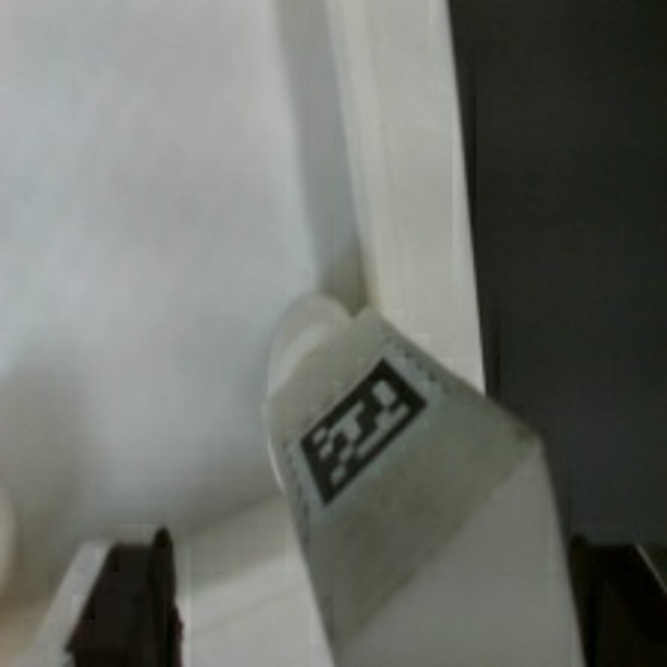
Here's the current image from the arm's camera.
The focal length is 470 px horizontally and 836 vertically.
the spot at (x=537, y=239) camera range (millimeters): 162
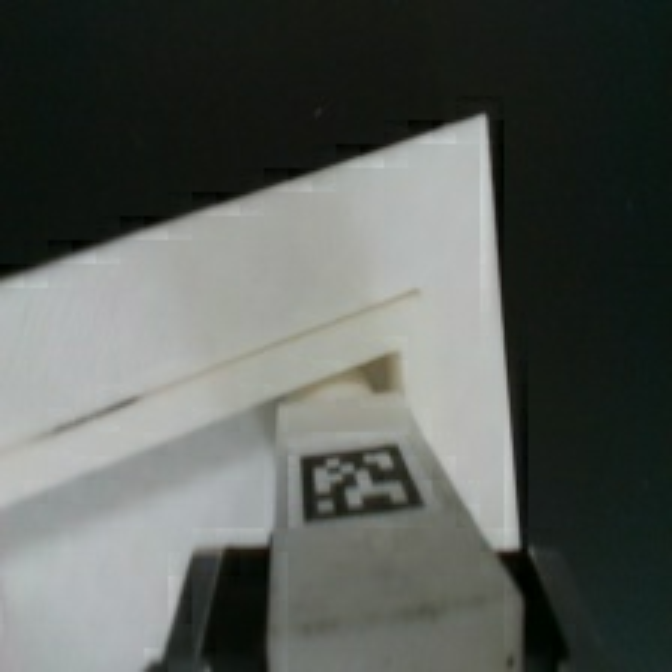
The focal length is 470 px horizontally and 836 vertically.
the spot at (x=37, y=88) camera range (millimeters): 129
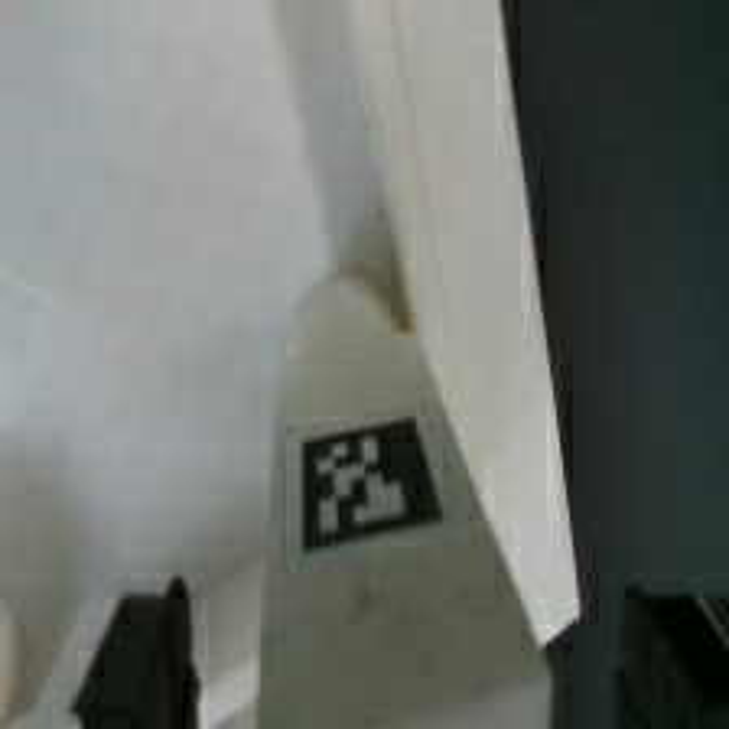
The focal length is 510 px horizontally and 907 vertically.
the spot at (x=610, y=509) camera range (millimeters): 166
